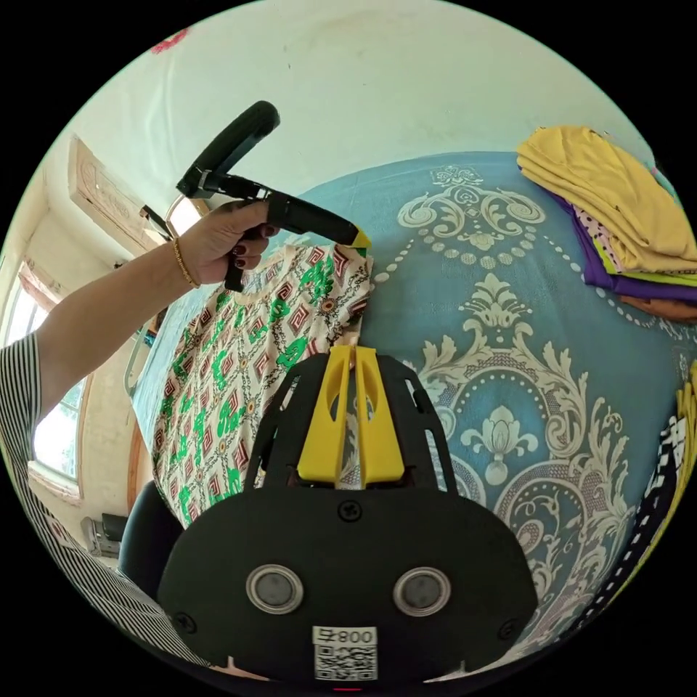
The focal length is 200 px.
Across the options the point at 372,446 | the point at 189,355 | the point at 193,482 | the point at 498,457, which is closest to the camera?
the point at 372,446

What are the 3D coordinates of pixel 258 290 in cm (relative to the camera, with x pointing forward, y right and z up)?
(41.9, -21.2, 14.3)

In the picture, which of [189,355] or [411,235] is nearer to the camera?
[411,235]

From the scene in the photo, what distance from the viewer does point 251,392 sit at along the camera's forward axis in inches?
11.33

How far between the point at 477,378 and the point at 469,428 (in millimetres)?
46

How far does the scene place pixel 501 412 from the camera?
14.4 cm

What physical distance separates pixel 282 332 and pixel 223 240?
0.569 feet

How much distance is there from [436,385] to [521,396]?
8.1 centimetres

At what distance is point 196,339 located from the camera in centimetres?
47.3

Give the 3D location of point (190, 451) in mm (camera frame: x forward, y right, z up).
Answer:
(308, -329, -197)

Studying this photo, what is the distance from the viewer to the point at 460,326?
0.191 metres

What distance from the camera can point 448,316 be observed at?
20.2 centimetres

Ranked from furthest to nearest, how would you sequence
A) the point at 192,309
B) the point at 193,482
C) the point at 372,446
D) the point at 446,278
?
the point at 192,309 > the point at 193,482 > the point at 446,278 > the point at 372,446

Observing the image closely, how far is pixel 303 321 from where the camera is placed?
0.978ft

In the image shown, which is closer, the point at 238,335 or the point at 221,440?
the point at 221,440

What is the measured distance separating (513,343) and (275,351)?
30.7cm

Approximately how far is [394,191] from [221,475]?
24.96 inches

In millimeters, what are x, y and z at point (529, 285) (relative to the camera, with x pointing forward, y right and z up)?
(170, 203, 78)

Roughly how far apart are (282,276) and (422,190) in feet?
1.130

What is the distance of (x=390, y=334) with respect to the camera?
22.5 cm

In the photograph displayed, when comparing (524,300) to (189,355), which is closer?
(524,300)

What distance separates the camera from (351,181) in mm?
471

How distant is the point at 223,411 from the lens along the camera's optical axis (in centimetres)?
30.3
